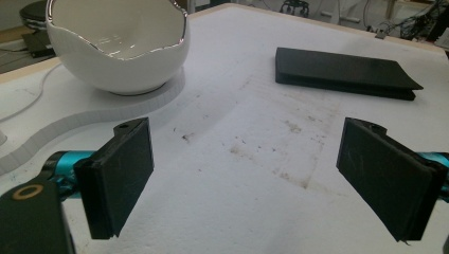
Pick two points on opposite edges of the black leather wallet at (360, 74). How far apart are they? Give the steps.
Actual span ~ 19.1 cm
Endpoints: (275, 64), (416, 82)
Span in the image = sqrt((416 - 275)**2 + (82 - 64)**2) = 142 px
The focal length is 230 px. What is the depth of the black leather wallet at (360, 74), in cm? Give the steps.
Depth = focal length * actual span / span in the image = 230 * 19.1 / 142 = 30.9 cm
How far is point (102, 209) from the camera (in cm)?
6.4
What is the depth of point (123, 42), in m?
0.29
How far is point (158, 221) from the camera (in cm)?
16.2
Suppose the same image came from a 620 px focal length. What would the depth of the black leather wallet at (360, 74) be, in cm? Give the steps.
Depth = focal length * actual span / span in the image = 620 * 19.1 / 142 = 83.4 cm
